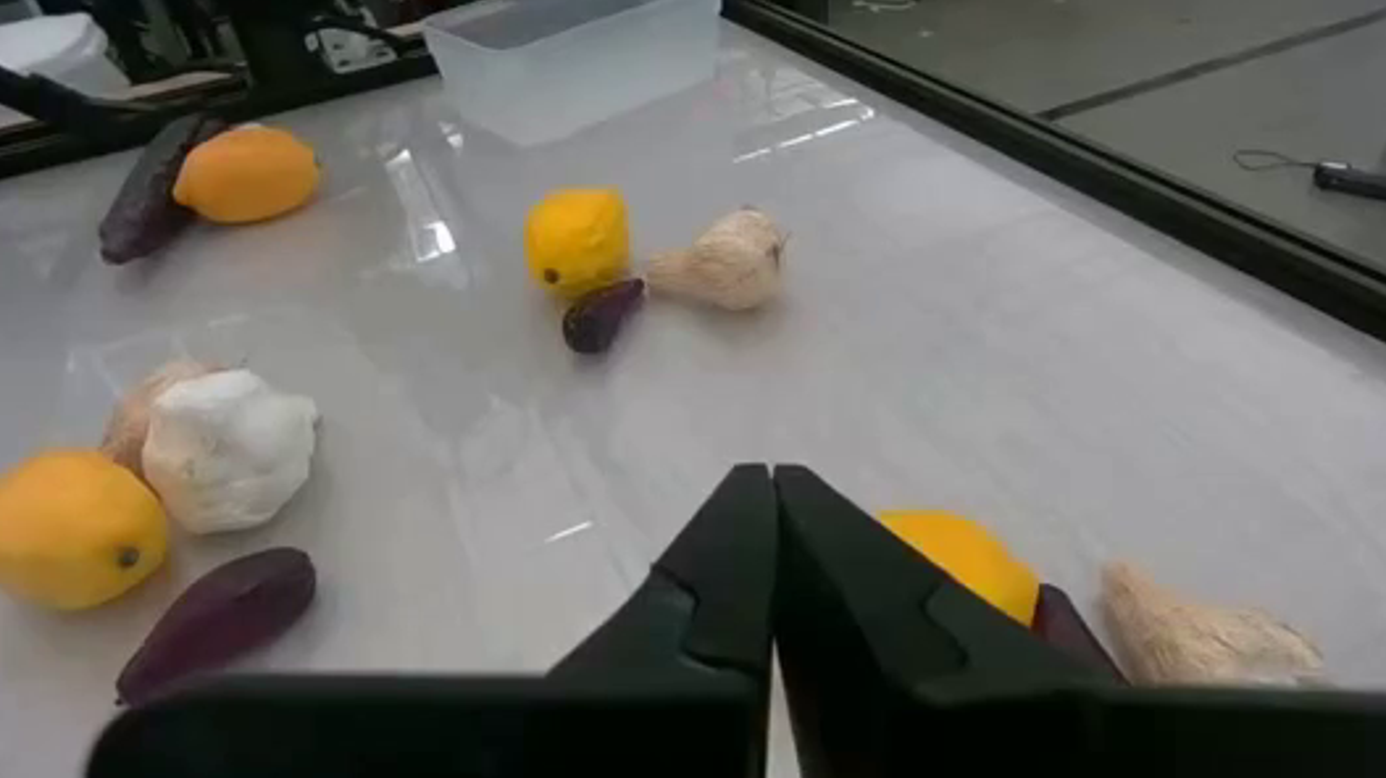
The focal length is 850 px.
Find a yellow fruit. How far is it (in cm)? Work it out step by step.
Position in the image: (69, 516)
Opposite edges: (7, 474), (123, 589)
Apparent span = √((123 - 7)² + (589 - 474)²) = 163 px
Actual span ≈ 5.2 cm
Depth = focal length × actual span / apparent span = 850 × 5.2 / 163 = 27.1 cm
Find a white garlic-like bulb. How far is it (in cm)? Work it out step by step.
Position in the image: (232, 432)
Opposite edges: (143, 452), (311, 452)
Apparent span = 311 - 143 = 168 px
Actual span ≈ 5.4 cm
Depth = focal length × actual span / apparent span = 850 × 5.4 / 168 = 27.3 cm
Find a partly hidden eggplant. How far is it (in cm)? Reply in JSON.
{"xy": [245, 600], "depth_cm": 25.7}
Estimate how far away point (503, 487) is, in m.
0.31
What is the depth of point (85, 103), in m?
0.61
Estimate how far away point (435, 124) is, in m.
0.61
